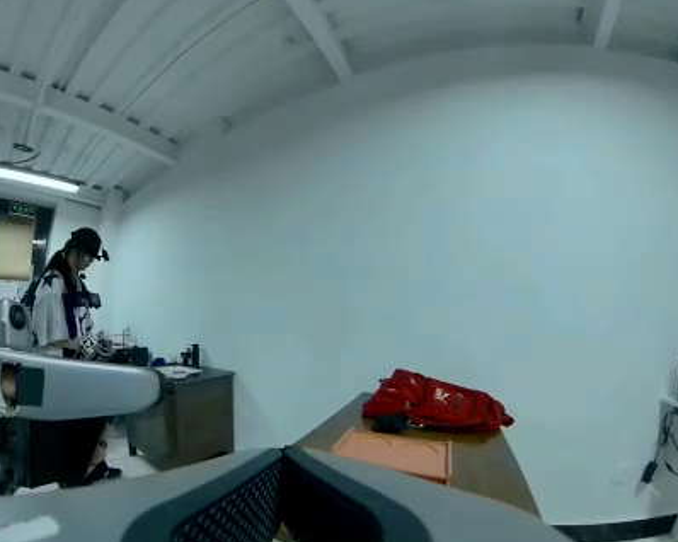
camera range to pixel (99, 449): 10 centimetres
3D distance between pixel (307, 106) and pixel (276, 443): 237 centimetres
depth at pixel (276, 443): 137 centimetres
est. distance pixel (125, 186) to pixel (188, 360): 287 centimetres
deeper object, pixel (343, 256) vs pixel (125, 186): pixel (125, 186)
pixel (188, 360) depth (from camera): 173 centimetres
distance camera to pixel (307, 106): 181 centimetres
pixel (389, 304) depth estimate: 132 centimetres
